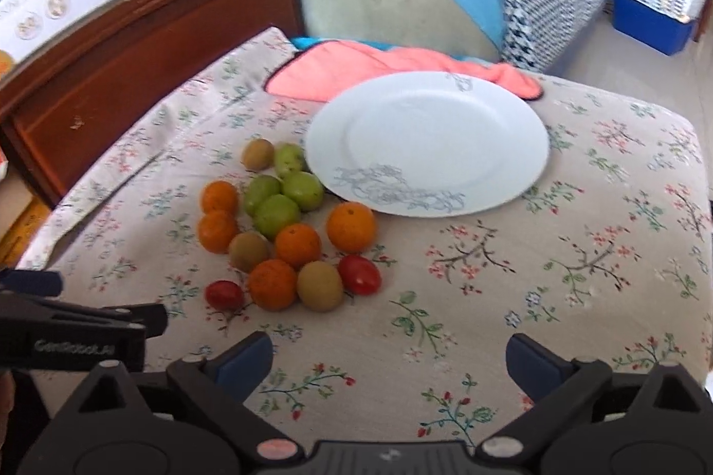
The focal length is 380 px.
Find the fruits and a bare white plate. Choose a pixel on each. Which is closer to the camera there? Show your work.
Fruits: pixel (287, 230), depth ≈ 24.1 cm
Bare white plate: pixel (503, 117), depth ≈ 32.5 cm
Comparison: 24.1 < 32.5
Closer to the camera: fruits
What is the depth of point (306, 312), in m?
0.23
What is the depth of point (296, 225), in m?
0.24
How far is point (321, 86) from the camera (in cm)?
37.6
